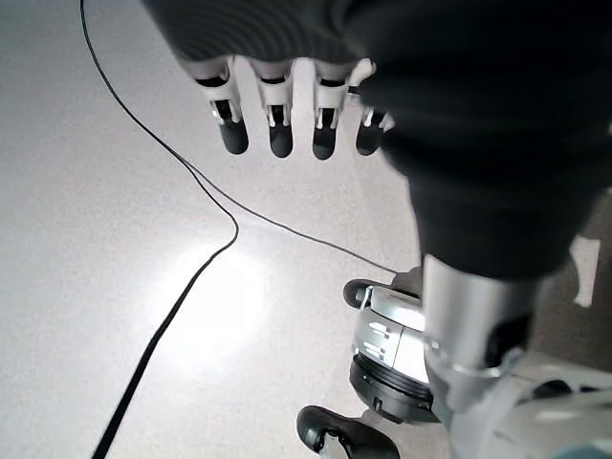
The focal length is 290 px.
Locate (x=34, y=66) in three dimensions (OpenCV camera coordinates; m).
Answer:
(-0.709, -0.494, 0.787)

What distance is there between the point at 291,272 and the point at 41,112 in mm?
763

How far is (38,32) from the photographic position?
809 millimetres

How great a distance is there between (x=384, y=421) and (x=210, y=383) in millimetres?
342

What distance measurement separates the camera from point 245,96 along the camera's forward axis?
710 mm

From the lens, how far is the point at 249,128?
0.693m

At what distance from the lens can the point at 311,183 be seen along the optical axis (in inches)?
25.73

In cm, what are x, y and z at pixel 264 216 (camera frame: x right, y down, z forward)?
(-8.3, -8.0, 64.9)

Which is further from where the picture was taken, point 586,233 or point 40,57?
point 40,57

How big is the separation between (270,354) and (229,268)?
0.199m

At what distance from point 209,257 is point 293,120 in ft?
1.204

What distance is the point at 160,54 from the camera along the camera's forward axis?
2.441 ft

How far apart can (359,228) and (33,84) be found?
36.25 inches

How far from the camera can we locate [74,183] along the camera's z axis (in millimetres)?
704

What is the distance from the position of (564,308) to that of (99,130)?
1074 millimetres

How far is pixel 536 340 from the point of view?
55.6cm

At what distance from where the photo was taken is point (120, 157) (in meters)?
0.707

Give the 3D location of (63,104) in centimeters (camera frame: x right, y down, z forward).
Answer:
(-60.1, -37.2, 75.2)

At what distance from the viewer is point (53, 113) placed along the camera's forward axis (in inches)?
29.53
